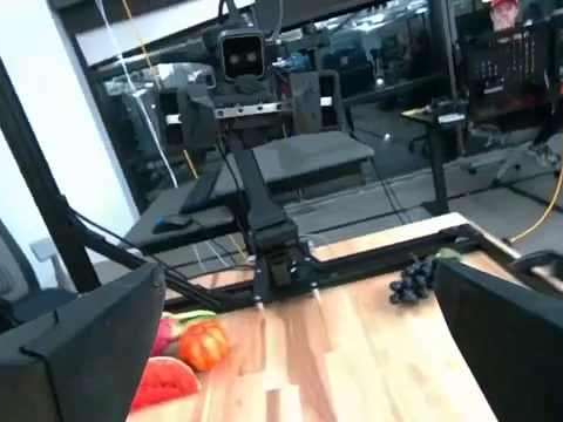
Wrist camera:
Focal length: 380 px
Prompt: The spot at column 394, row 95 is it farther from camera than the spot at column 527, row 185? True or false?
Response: True.

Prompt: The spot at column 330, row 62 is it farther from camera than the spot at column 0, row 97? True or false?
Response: True.

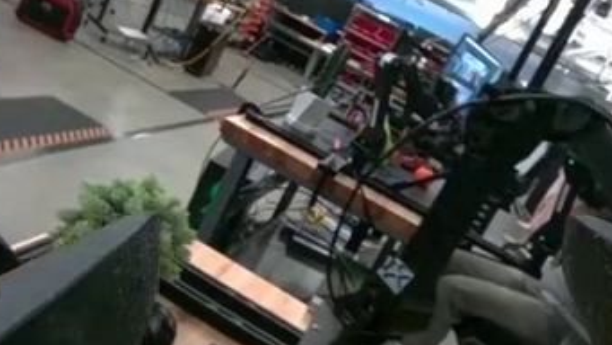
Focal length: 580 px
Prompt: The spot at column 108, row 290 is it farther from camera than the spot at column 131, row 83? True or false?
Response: False.

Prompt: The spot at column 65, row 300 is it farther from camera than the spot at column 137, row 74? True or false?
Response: False.

